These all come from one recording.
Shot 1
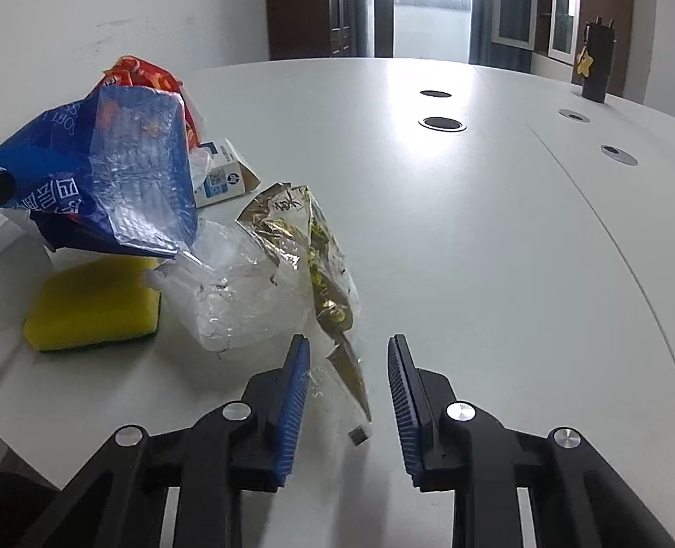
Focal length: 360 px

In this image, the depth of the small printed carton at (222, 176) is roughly 27.9 cm.
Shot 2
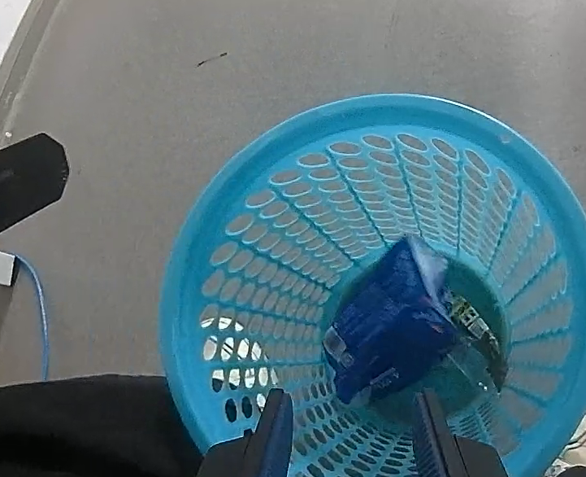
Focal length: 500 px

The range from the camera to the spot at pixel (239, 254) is 35.6 cm.
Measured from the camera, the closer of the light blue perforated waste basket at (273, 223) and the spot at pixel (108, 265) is the light blue perforated waste basket at (273, 223).
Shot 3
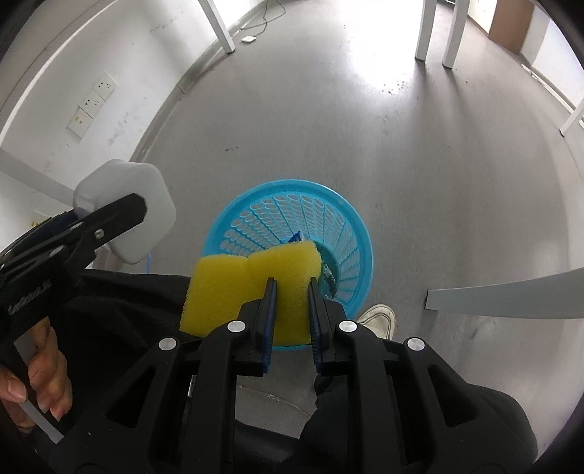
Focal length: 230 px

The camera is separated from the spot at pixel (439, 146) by 57.7 cm.
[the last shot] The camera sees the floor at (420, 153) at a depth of 58.2 cm.
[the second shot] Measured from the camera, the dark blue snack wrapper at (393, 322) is 43.1 cm away.
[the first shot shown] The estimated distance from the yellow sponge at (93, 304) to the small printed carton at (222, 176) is 15.5 cm.
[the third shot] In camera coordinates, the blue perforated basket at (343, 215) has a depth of 33.9 cm.
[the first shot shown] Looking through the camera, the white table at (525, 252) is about 22.6 cm away.
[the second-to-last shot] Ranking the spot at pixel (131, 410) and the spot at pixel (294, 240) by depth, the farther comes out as the spot at pixel (294, 240).
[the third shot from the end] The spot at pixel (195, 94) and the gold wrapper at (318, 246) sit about 74.0 cm from each other.
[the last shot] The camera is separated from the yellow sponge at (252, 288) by 12.1 cm.
